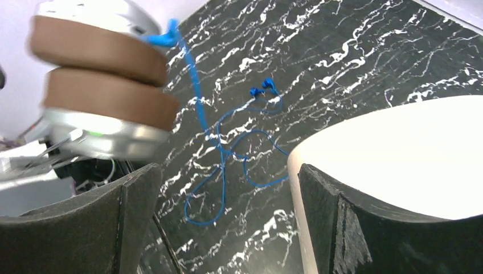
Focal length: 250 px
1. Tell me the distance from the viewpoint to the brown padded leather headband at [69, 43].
Approximately 135 millimetres.
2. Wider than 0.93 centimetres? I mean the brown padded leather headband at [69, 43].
Yes
